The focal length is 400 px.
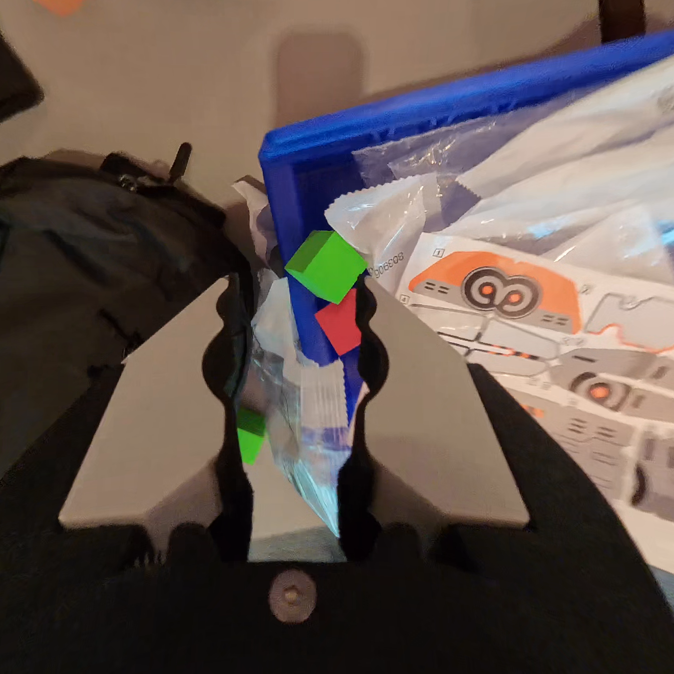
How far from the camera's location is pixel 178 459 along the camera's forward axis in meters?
0.07

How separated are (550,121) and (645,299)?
9.5 cm

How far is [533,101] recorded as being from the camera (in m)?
0.16

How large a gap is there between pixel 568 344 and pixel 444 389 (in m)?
0.14

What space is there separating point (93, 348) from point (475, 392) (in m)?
0.23

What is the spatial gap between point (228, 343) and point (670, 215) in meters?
0.17

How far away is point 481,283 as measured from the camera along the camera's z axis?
18.9 centimetres

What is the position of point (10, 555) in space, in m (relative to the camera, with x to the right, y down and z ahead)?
(-0.046, 0.031, 0.054)

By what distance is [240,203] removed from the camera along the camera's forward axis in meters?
0.24

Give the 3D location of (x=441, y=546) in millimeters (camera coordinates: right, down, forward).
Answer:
(16, 33, 69)

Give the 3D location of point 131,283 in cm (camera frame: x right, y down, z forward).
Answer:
(-11.8, -3.1, 21.5)

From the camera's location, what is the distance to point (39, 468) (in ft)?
0.21

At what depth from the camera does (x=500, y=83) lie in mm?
135

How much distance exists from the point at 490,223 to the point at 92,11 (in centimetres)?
24.0

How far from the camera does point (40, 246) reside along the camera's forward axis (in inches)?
8.01

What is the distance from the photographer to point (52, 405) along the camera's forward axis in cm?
23.1

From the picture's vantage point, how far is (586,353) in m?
0.20
